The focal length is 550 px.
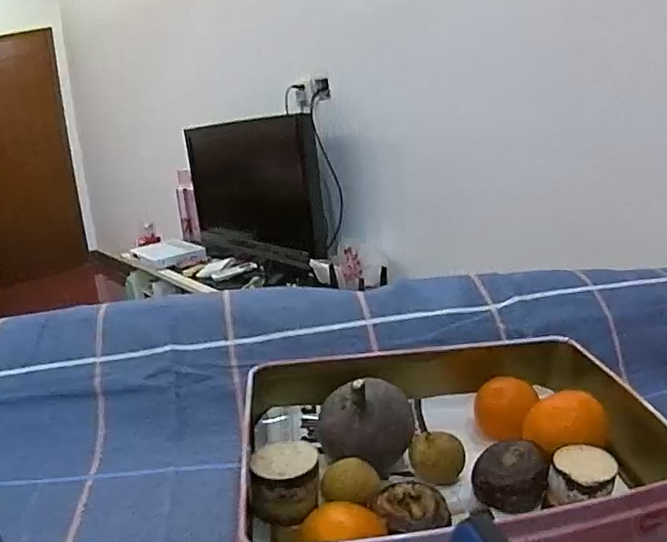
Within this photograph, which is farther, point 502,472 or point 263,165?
point 263,165

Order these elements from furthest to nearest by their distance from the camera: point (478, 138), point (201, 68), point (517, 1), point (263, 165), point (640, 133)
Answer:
point (201, 68) → point (263, 165) → point (478, 138) → point (517, 1) → point (640, 133)

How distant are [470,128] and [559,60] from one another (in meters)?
0.31

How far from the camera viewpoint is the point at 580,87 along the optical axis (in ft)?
3.39

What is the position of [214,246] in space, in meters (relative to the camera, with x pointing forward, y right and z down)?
(2.121, -0.468, -0.102)

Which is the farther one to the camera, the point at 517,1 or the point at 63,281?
the point at 63,281

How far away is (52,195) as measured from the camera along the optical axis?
13.009 feet

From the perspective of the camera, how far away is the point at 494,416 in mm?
284

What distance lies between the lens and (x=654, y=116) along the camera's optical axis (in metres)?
0.92

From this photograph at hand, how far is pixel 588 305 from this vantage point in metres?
0.37

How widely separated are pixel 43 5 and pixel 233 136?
3.23 meters

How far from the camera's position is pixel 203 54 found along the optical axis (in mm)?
2193

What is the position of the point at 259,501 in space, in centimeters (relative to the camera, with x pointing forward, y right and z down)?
(22.7, -3.1, 10.4)

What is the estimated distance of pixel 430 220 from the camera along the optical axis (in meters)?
1.47

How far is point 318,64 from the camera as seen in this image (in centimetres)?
166.4

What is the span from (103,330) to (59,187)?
425.1 centimetres

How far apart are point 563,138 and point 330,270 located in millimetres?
719
